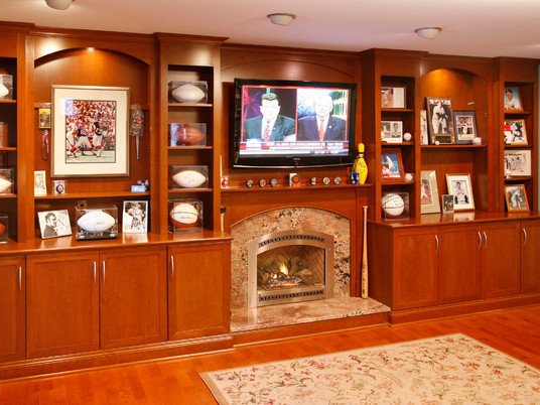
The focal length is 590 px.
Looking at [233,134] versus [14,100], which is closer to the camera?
[14,100]

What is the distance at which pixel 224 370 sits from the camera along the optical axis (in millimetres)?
4144

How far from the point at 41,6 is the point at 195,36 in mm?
1252

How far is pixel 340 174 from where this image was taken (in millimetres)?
5491

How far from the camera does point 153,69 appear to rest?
4.56 metres

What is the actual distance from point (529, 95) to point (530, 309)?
216cm

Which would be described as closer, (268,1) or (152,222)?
(268,1)

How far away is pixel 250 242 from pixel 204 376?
1.41m

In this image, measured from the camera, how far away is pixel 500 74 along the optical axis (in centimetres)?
581

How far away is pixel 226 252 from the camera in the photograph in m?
4.52

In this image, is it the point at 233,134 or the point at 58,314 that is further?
the point at 233,134

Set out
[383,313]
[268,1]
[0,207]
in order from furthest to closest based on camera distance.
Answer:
[383,313] > [0,207] > [268,1]

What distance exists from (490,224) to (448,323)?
1034mm

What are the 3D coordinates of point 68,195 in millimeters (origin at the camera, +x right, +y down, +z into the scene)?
(-1527, -49, 4376)

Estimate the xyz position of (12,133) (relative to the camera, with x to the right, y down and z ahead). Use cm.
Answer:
(-192, -51, 430)

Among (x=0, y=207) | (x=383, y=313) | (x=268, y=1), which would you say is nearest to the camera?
(x=268, y=1)

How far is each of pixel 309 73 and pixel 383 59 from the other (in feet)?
2.18

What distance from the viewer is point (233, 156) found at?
4.95m

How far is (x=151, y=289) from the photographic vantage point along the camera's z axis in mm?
4289

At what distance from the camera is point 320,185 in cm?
528

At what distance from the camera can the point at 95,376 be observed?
4015 millimetres

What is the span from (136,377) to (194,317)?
65 cm

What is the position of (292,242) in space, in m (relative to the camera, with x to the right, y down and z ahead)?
(0.20, 0.36, 5.29)
